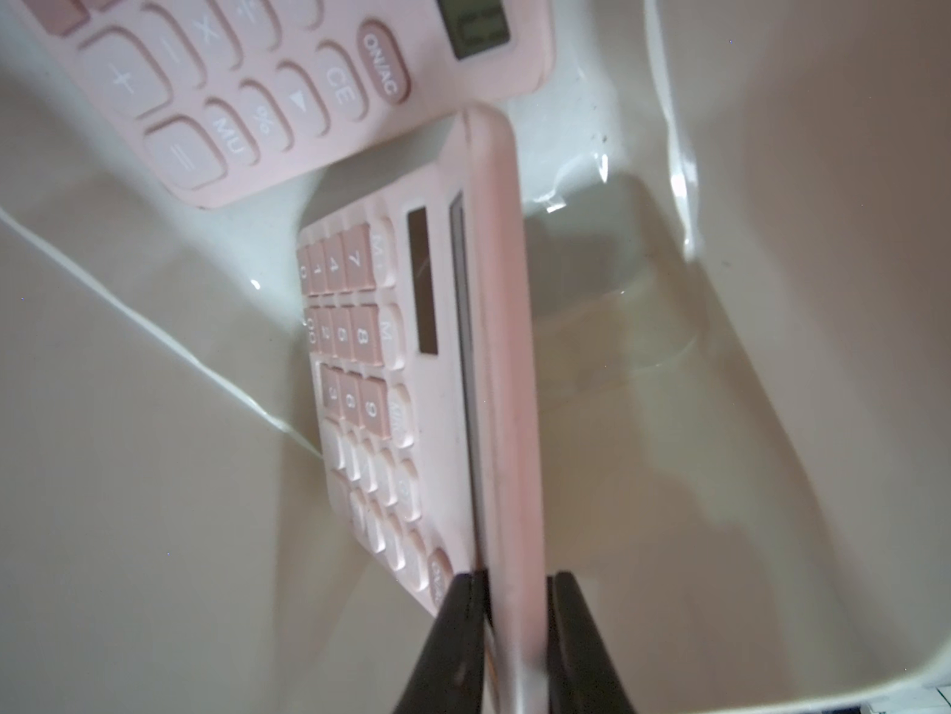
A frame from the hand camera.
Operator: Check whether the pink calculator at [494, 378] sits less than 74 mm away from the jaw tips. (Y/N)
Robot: Y
